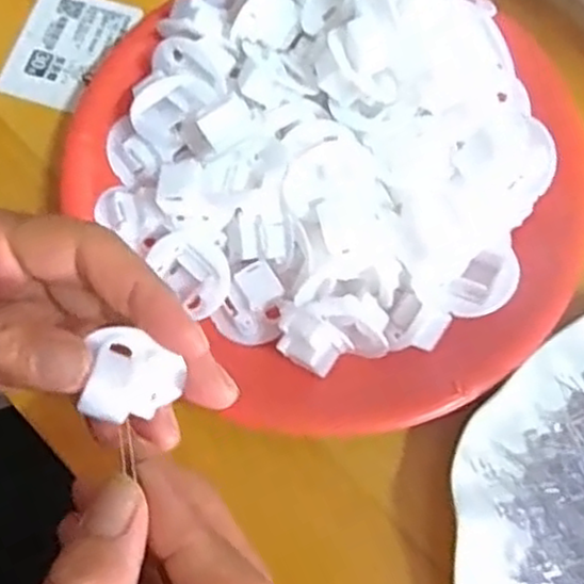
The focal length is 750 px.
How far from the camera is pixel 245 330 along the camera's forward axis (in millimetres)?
286

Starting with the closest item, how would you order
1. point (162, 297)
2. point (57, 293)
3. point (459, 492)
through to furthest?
1. point (162, 297)
2. point (57, 293)
3. point (459, 492)

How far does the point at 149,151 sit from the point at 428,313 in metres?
0.12

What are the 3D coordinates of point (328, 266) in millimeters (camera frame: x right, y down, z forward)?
(13, -9, 272)

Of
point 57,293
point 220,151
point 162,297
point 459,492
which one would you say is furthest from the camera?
point 220,151

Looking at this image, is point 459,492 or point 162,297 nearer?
point 162,297

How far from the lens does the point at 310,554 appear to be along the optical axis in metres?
0.28

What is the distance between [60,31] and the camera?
1.112 ft

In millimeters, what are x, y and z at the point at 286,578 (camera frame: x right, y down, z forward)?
(-3, 108, 277)

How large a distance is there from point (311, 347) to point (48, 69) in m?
0.18

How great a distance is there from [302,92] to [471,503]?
6.29 inches

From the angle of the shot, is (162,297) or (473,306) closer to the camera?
(162,297)

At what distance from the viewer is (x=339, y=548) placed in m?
0.28

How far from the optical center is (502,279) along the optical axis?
0.27 metres

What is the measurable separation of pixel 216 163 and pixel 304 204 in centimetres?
3.5

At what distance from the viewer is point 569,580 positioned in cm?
25.0

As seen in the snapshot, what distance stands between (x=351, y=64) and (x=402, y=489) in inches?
6.12

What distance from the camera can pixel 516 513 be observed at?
255 millimetres

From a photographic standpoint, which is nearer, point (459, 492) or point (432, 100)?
point (459, 492)

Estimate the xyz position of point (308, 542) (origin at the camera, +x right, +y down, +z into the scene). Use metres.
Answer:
(0.006, 0.095, 0.280)

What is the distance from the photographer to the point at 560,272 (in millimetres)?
278

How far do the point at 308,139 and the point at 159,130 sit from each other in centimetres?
5.8

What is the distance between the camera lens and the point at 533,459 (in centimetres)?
26.1
